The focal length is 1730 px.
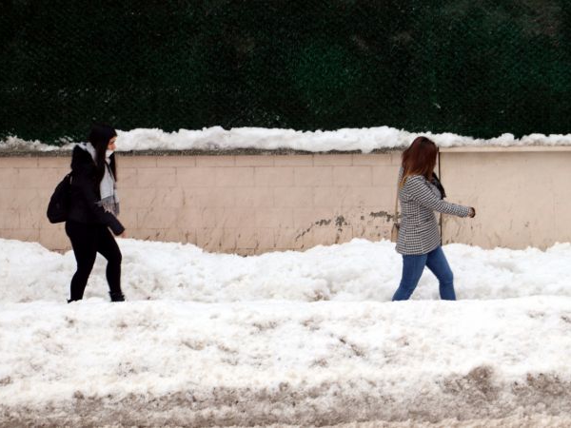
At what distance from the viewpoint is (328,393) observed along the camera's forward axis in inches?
295

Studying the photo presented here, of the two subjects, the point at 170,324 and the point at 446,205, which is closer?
the point at 170,324

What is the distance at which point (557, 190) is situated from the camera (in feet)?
59.6

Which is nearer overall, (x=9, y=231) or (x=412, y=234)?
(x=412, y=234)

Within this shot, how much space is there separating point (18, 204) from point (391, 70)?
166 inches

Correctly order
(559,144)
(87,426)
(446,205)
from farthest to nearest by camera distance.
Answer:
(559,144) → (446,205) → (87,426)

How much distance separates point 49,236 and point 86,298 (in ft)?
11.5

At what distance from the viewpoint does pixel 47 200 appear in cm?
1839

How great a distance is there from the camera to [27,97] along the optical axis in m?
18.7

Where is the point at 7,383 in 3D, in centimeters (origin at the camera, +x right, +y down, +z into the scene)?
(-122, 75, 760)

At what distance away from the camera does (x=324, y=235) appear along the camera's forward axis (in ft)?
60.2

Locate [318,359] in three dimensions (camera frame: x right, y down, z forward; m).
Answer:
(0.15, 0.66, 7.86)

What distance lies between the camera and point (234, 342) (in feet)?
26.6

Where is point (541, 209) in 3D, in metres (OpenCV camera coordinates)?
(2.69, -0.04, 18.20)

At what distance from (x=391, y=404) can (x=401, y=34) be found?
11.4m

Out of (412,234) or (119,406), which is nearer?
(119,406)

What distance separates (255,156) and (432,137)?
1.87 m

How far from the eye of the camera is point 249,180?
18297mm

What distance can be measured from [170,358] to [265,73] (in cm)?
1089

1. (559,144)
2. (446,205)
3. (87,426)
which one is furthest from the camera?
(559,144)

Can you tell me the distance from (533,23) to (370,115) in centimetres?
199

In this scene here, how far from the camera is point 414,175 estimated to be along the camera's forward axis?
12.7 m

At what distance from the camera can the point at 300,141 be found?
59.8 ft
